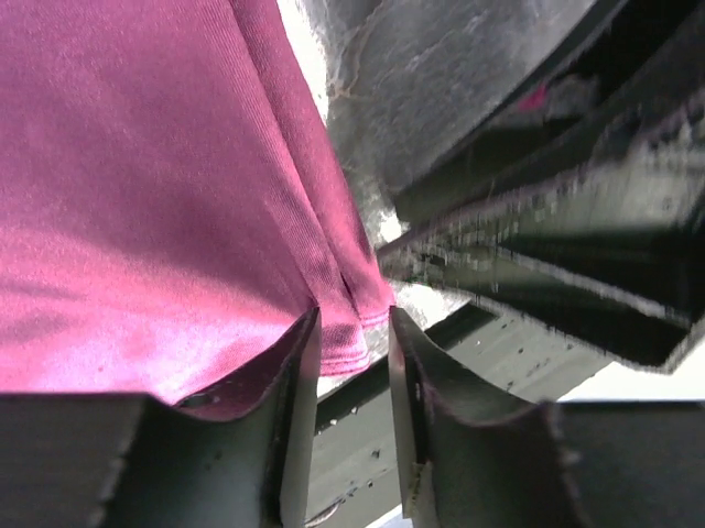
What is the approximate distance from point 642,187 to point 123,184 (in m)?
0.123

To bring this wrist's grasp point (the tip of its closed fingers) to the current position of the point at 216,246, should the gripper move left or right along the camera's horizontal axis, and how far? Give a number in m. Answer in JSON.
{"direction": "left", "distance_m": 0.042}

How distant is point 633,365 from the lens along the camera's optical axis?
105 mm

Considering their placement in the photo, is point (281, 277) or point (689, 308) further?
point (281, 277)

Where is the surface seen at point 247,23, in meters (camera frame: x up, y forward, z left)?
(0.059, 0.104, 0.027)

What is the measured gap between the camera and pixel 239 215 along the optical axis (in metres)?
0.130

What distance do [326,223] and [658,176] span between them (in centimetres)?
9.0

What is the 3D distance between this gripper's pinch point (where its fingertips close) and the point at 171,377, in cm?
7.2

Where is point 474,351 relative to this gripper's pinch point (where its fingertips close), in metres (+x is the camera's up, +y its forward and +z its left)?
(-0.026, 0.076, -0.062)

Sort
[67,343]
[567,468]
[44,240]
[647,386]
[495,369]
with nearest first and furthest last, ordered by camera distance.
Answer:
[567,468], [44,240], [67,343], [495,369], [647,386]

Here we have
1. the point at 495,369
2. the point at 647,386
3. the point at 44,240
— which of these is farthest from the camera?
the point at 647,386

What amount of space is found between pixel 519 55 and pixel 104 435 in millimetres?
156

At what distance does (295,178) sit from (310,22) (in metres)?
0.042

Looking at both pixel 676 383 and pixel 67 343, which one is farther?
pixel 676 383

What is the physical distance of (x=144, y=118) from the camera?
108mm

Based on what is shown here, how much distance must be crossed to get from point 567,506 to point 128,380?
6.24 inches

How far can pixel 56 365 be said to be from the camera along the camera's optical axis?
140 millimetres

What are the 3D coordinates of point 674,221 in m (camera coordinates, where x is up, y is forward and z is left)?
(0.009, 0.088, -0.065)

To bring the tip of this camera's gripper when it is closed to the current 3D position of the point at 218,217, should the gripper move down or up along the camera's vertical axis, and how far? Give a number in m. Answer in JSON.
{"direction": "up", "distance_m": 0.033}

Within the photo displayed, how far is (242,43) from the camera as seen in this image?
4.14 inches

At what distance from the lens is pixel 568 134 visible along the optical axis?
85 mm

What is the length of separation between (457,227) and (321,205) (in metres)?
0.047

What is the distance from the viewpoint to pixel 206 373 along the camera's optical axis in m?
0.163

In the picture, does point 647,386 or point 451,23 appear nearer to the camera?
point 451,23

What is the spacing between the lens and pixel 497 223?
10.3cm

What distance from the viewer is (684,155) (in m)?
0.068

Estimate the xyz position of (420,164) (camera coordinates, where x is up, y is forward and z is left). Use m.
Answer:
(0.035, 0.151, -0.021)
